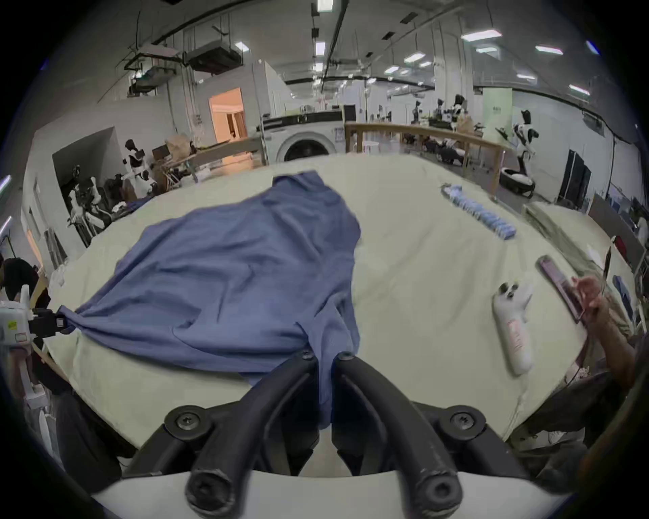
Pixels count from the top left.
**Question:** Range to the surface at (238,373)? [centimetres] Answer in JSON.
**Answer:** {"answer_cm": 15}

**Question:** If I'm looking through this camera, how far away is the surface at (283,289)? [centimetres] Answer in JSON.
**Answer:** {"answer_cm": 24}

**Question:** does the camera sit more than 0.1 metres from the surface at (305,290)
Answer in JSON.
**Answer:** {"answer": true}

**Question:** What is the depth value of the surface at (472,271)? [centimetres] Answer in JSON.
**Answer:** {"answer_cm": 24}

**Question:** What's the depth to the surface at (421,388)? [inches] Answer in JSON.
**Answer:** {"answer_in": 6}

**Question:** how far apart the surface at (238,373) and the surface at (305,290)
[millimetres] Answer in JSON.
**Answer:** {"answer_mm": 122}

